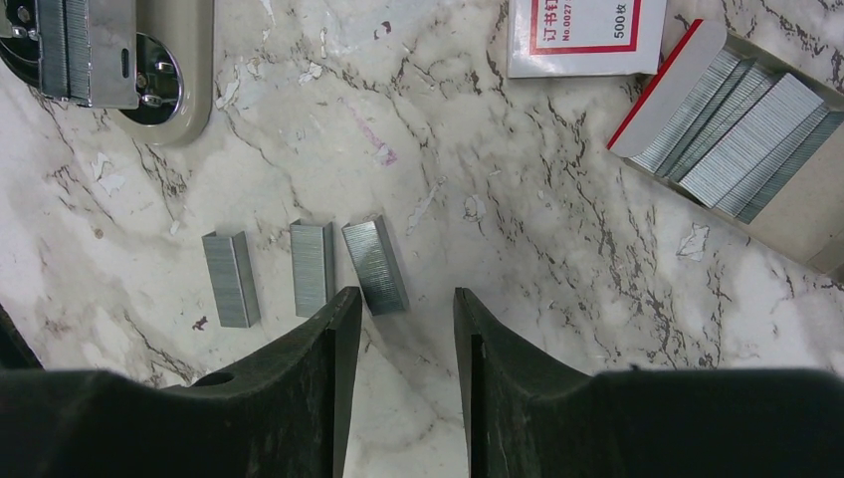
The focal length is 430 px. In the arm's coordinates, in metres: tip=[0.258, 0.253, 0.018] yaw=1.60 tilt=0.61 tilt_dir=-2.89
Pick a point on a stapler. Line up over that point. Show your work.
Stapler: at (115, 55)
Spot straight below the gripper: (412, 290)
Gap right in the image ≈ -0.077 m
Gap up in the image ≈ 0.077 m
Image right, in the arm's axes = (cos(yaw), sin(yaw)) = (cos(1.60), sin(1.60)) = (-0.029, 1.000)
Image up, in the arm's axes = (-sin(yaw), cos(yaw)) = (-1.000, -0.029)
Move = gap right · image right + gap up · image up = -0.077 · (-0.029, 1.000) + 0.077 · (-1.000, -0.029) = (-0.075, -0.079) m
Goal = tip + move = (0.258, 0.253) + (-0.075, -0.079) = (0.183, 0.174) m
Length of the move = √((-0.075)² + (-0.079)²) = 0.109 m
Lined up to begin with (within 0.02 m)? 0.109 ≥ 0.02, so no
